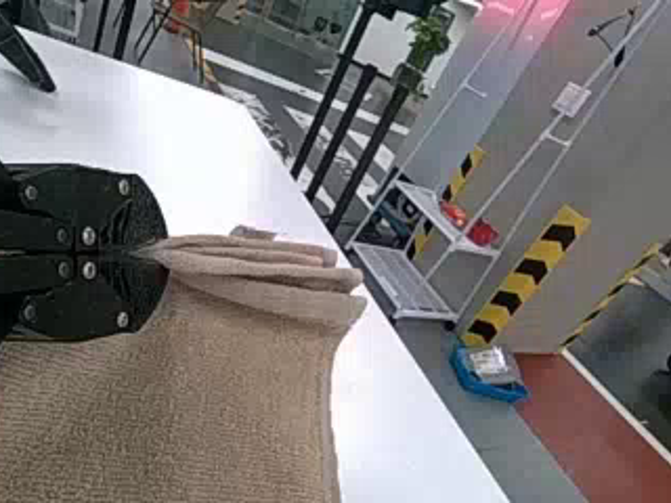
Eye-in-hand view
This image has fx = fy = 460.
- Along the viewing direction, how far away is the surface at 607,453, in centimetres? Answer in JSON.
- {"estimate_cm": 206.1}
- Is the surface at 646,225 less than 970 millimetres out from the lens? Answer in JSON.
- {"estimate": false}
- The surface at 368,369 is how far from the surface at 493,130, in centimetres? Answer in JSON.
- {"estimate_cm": 220.3}
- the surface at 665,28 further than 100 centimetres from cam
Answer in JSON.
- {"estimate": true}
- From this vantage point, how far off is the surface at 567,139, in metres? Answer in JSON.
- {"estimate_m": 1.986}
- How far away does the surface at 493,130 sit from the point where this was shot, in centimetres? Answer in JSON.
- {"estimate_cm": 233.8}
